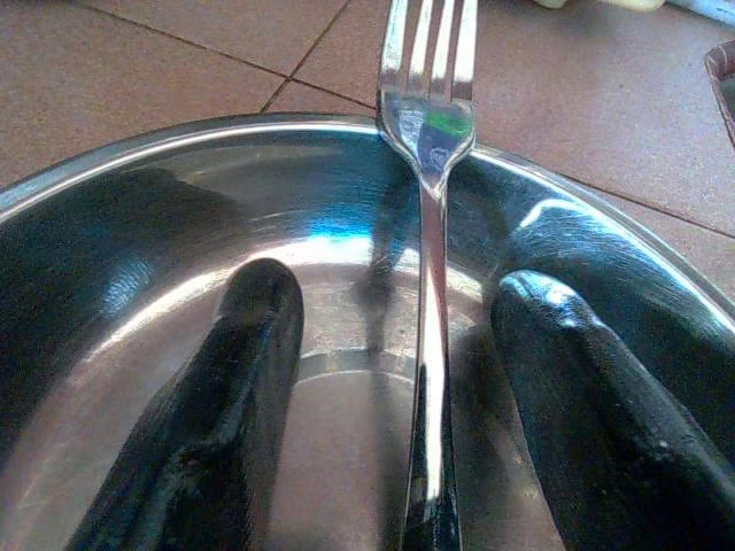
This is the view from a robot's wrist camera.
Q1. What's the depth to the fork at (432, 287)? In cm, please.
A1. About 10.4 centimeters

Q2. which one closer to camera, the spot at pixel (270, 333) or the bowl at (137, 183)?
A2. The spot at pixel (270, 333)

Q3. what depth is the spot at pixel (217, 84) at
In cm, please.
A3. About 15.9 centimeters

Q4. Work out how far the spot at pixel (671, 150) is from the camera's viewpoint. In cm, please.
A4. About 19.3 centimeters

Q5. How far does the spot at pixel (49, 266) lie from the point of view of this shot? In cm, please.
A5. About 9.2 centimeters

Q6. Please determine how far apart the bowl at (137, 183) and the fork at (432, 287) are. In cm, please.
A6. About 6.8 centimeters

